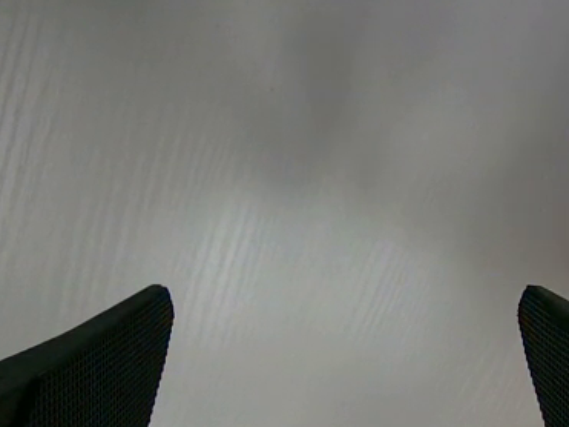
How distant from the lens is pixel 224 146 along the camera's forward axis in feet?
0.803

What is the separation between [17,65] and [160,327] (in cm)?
13.1

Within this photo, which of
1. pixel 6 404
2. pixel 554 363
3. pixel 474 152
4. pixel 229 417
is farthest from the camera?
pixel 229 417

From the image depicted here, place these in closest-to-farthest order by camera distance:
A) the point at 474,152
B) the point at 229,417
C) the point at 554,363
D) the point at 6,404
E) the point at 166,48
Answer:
the point at 6,404
the point at 554,363
the point at 166,48
the point at 474,152
the point at 229,417

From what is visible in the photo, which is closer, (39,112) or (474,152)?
(39,112)

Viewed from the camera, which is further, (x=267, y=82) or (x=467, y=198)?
(x=467, y=198)

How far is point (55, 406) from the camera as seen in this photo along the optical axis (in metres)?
0.099

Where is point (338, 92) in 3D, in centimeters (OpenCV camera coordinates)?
(2.2, -4.8, 24.3)

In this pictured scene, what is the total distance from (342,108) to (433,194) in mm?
56

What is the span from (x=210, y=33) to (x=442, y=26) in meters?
0.092

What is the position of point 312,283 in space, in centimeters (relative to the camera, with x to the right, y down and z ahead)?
(1.3, 3.1, 26.6)

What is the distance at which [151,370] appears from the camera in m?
0.142

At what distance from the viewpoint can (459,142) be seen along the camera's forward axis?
254 mm

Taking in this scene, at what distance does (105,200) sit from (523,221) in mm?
182

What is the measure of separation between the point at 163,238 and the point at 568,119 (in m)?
0.183

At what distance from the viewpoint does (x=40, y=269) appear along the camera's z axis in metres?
0.251

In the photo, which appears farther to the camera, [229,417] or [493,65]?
[229,417]

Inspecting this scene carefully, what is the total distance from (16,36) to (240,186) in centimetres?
9.5

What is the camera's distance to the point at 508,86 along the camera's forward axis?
24.9 centimetres

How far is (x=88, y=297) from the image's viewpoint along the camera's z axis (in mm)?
257

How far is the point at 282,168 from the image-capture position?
25.0 cm

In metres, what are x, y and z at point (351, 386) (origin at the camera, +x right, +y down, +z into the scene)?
(0.032, 0.082, 0.283)

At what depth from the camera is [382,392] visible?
0.286 m
